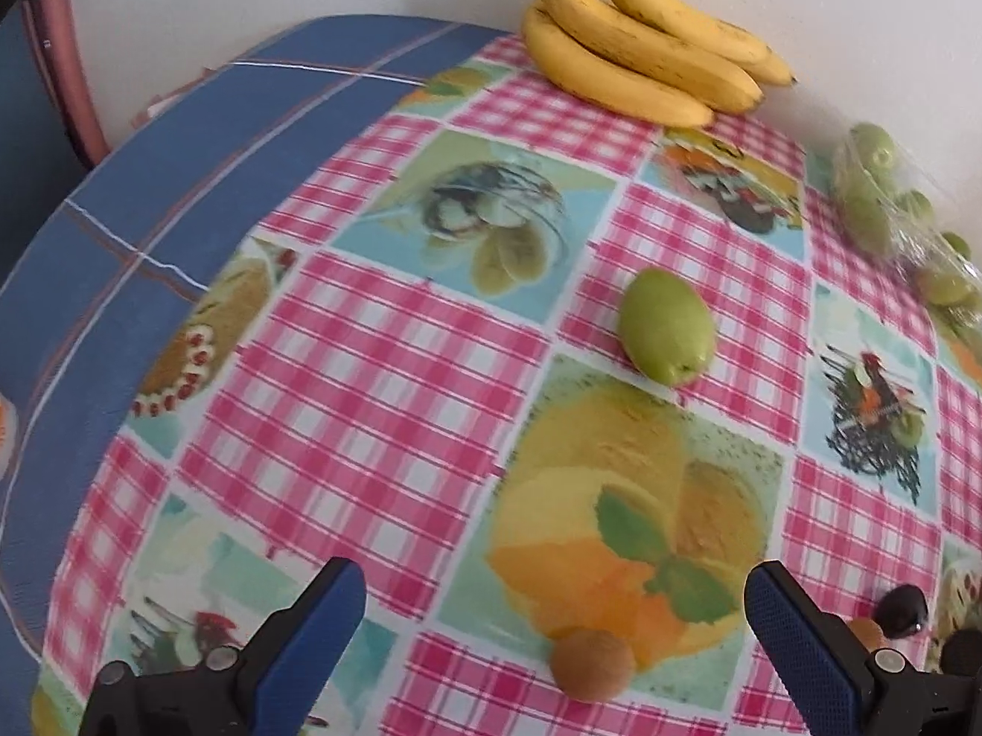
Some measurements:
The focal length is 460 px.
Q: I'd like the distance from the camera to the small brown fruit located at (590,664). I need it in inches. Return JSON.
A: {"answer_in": 5.0}
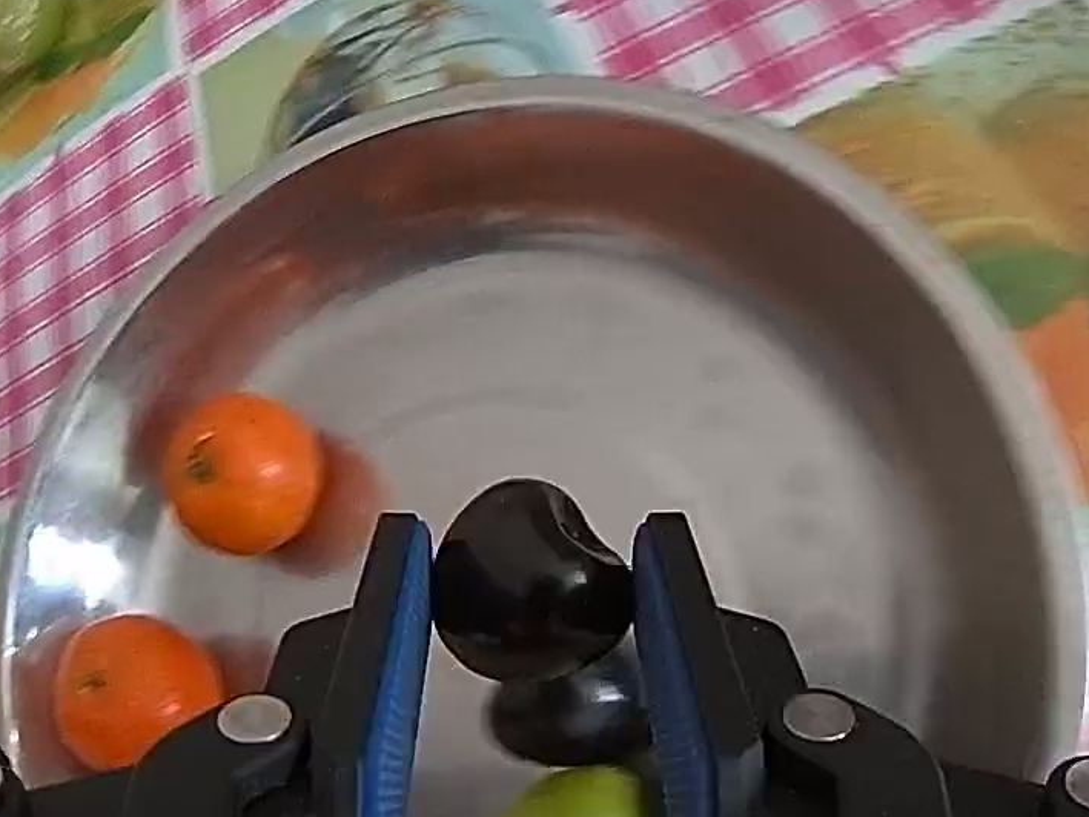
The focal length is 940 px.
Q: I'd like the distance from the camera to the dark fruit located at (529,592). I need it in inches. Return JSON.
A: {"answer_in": 4.6}
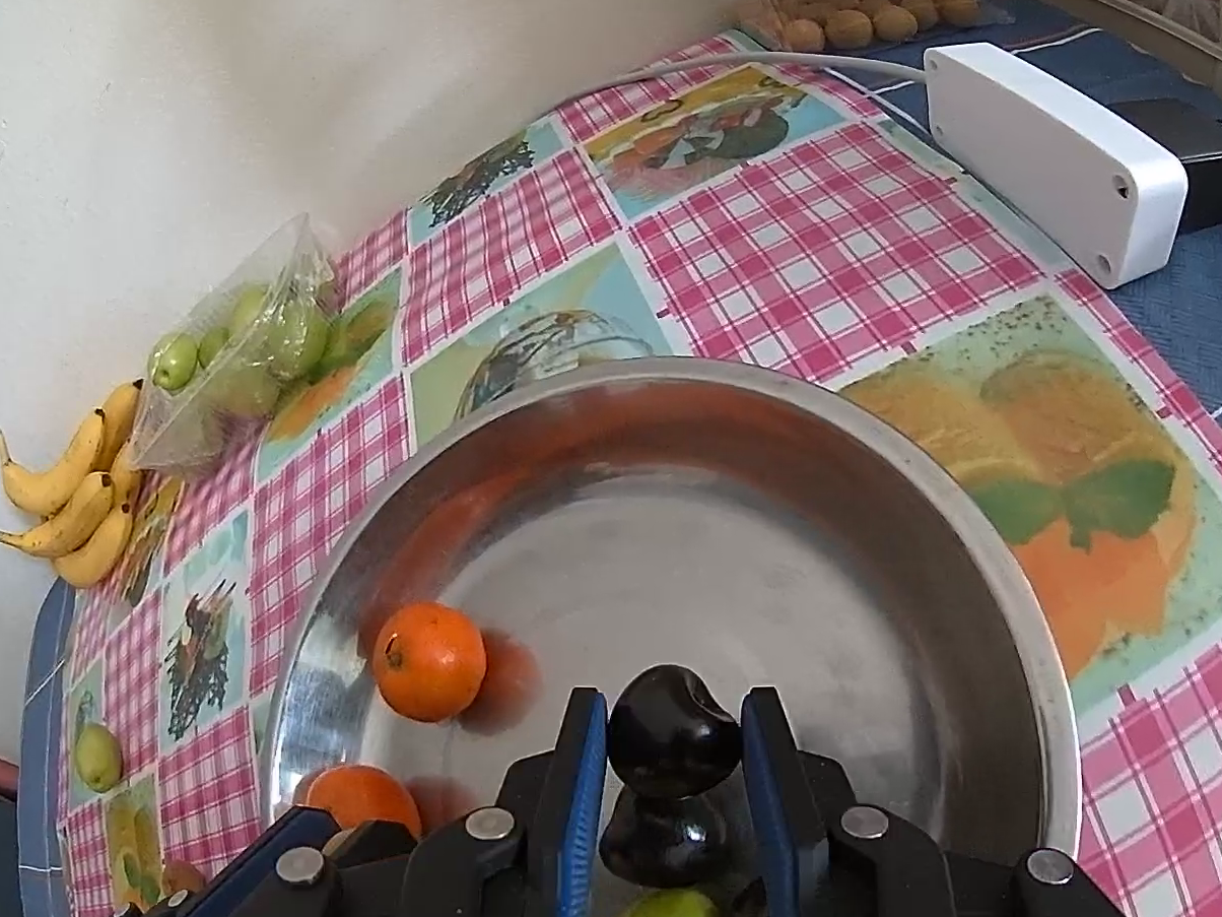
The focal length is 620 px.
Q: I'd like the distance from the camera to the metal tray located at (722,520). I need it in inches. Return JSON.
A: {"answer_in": 7.0}
